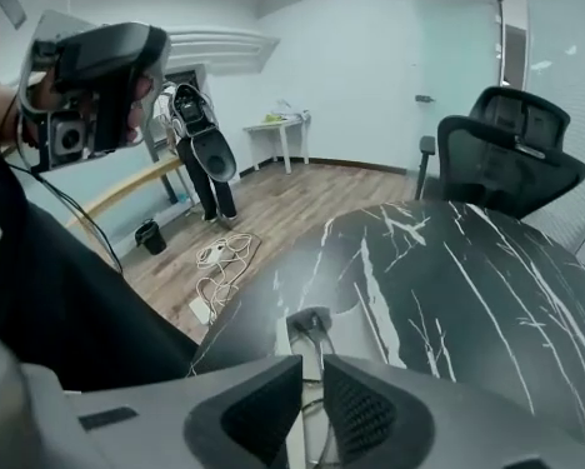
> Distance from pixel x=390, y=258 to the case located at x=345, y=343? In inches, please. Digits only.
5.8
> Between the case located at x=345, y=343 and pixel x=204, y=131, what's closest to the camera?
case located at x=345, y=343
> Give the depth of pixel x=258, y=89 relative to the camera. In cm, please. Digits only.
278.9
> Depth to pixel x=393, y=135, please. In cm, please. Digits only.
214.6
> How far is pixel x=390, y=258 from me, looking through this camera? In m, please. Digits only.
0.254
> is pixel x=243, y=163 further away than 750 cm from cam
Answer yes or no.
no
